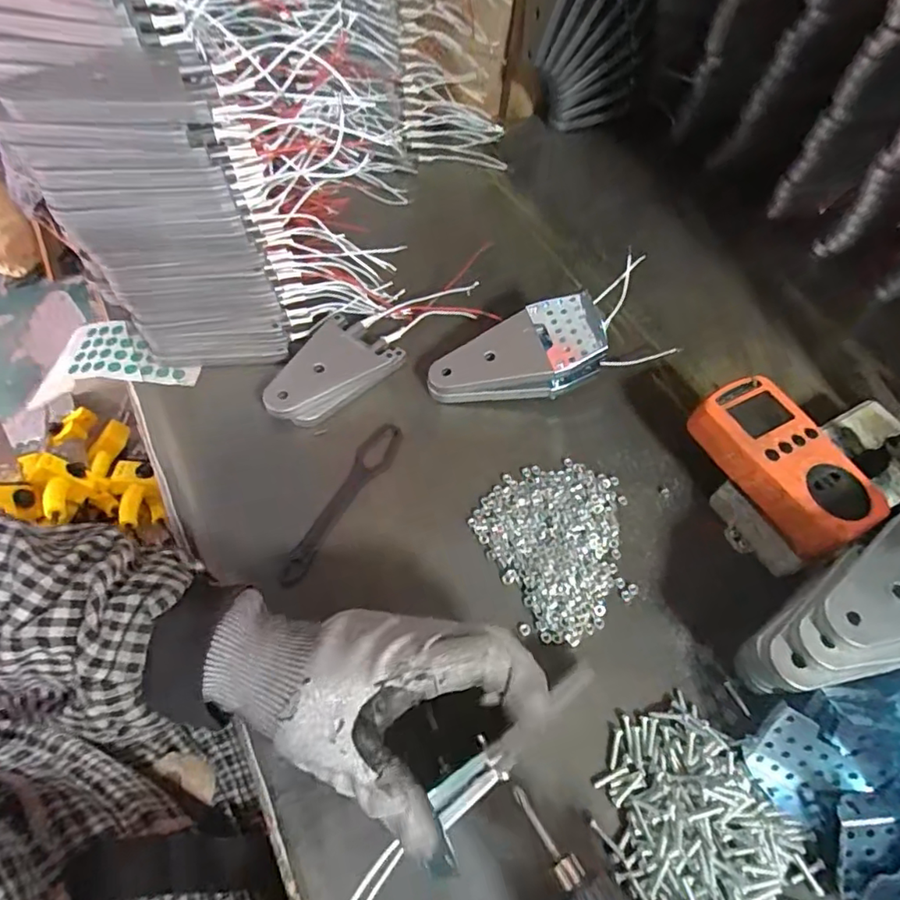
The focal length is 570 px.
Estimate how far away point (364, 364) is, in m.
0.453
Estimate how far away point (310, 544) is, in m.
0.402
